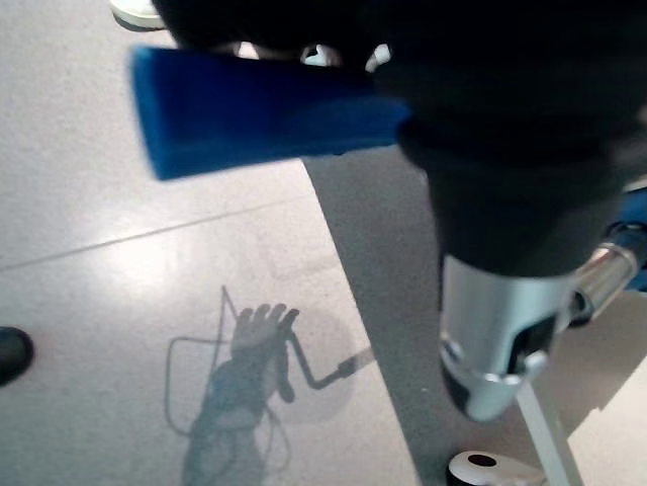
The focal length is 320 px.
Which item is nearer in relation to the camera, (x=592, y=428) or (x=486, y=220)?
(x=486, y=220)

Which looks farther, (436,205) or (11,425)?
(11,425)

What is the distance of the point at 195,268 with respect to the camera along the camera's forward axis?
1.524 feet

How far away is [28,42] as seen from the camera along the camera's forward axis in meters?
0.456

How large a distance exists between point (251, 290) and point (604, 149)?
46.7cm

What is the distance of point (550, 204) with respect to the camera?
5.7 centimetres

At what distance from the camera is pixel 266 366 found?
1.507 feet

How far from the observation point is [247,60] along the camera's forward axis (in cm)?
8.1

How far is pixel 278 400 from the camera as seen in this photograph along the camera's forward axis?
452 millimetres

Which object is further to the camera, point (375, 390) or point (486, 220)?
point (375, 390)

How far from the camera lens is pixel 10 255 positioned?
389 mm

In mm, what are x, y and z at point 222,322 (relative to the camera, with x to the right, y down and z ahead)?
(-157, 90, 456)

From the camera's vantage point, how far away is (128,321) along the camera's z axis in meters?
0.417

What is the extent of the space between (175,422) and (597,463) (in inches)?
32.74

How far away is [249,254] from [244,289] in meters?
0.056

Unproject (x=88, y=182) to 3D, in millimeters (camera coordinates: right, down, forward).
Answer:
(-340, -108, 444)

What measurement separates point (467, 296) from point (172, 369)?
442mm
